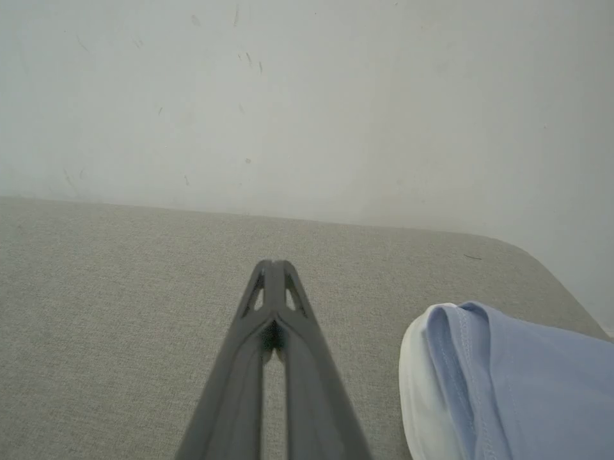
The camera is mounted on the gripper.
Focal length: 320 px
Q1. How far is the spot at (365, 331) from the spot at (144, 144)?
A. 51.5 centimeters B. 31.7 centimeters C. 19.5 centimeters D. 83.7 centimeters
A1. A

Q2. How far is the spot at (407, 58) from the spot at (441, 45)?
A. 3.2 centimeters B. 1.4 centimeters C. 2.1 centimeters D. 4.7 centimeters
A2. D

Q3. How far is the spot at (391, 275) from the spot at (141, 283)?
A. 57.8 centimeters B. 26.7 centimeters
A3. B

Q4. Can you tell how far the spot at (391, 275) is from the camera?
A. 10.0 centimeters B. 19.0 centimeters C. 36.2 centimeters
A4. C

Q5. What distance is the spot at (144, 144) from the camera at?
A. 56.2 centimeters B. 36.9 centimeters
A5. A

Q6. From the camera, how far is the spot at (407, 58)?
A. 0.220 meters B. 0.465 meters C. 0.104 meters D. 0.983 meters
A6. B

